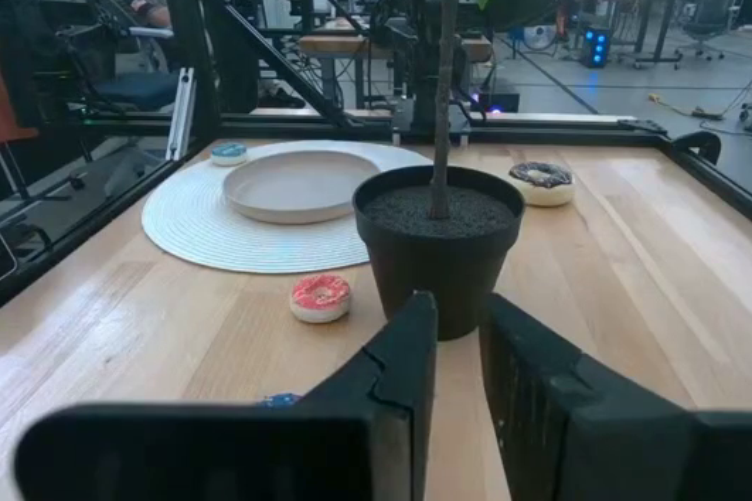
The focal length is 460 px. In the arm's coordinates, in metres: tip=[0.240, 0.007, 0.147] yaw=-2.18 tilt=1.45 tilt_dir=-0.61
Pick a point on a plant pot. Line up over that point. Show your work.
Plant pot: at (439, 246)
Going straight down, the gripper lands: below the picture
Error right in the picture ≈ 0.004 m
Error up in the picture ≈ 0.160 m
Picture right, in the arm's axes = (cos(yaw), sin(yaw)) = (cos(-2.18), sin(-2.18)) = (-0.572, -0.820)
Picture up, in the arm's axes = (-sin(yaw), cos(yaw)) = (0.820, -0.572)
Move = error right × picture right + error up × picture up = 0.004 × (-0.572, -0.820) + 0.160 × (0.820, -0.572) = (0.129, -0.095) m
Goal = tip + move = (0.240, 0.007) + (0.129, -0.095) = (0.369, -0.088) m
Length of the move = √(0.129² + (-0.095)²) = 0.160 m
Lined up before moving (within 0.02 m)? 0.160 ≥ 0.02, so no
